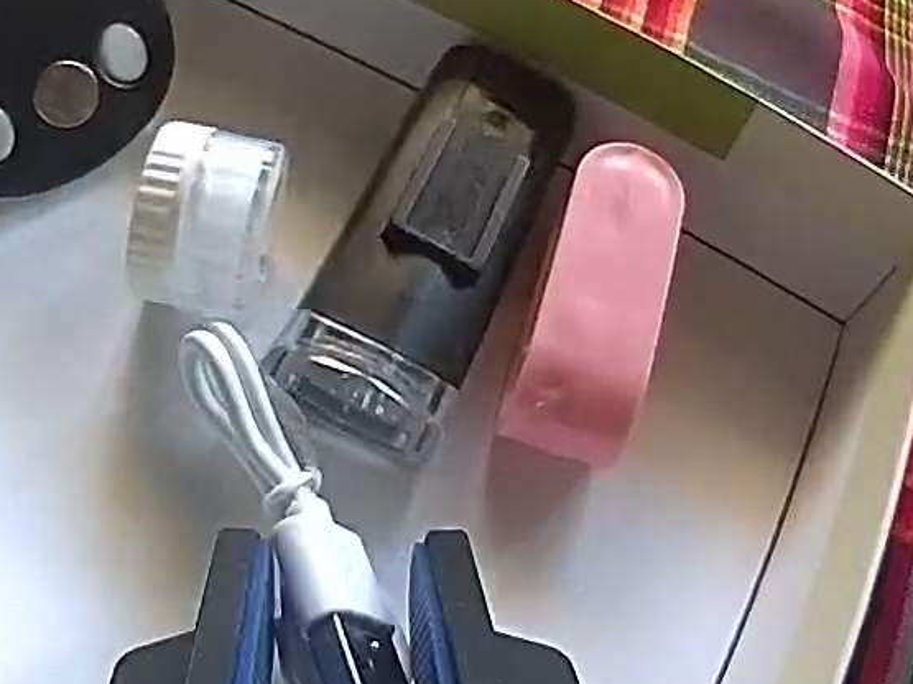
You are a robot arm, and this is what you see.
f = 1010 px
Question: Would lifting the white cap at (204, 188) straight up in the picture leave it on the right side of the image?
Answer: no

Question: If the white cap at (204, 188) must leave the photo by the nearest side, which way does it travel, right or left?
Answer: left

